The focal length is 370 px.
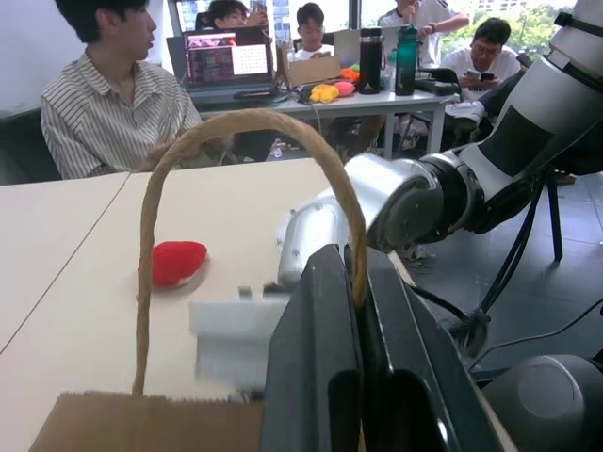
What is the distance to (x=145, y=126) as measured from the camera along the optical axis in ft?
3.192

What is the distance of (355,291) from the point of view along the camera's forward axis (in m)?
0.073

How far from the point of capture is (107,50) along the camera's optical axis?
0.899 m

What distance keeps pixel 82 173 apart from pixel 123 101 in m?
0.212

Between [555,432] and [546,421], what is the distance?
10 millimetres

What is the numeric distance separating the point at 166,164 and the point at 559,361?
0.418 m

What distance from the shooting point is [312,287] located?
0.233 feet

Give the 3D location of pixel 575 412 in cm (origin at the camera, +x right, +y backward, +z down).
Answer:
(24.5, -32.9, 16.6)

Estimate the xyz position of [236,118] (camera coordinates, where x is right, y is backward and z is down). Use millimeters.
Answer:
(-14, -82, -24)

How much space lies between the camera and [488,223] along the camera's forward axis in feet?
1.086

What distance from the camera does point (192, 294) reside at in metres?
0.399

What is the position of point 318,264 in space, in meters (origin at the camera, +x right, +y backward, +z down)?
(0.004, -0.078, 0.008)

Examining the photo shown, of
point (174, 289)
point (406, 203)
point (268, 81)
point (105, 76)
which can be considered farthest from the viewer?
point (268, 81)

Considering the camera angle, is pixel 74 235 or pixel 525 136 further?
pixel 74 235

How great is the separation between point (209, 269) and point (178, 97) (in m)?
0.772

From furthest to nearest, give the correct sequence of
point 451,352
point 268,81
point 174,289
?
point 268,81 → point 174,289 → point 451,352

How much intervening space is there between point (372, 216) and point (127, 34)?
924 millimetres

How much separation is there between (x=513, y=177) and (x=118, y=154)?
3.033 ft

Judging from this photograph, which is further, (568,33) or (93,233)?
(93,233)

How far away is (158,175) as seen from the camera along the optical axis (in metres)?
0.105

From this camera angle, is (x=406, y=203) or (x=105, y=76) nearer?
(x=406, y=203)

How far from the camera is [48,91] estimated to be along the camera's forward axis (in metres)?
0.899

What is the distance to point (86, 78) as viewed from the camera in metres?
0.906
